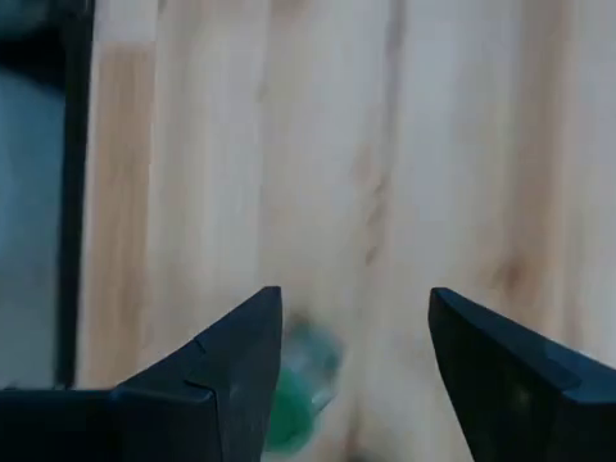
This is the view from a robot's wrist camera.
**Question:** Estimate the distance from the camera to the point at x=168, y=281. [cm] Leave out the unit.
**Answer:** 32.0

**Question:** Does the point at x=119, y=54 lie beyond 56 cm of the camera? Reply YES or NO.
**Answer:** NO.

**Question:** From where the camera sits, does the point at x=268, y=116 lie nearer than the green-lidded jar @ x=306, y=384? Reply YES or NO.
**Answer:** NO.

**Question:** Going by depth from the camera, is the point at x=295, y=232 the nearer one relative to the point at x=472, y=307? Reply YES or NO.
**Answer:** NO.

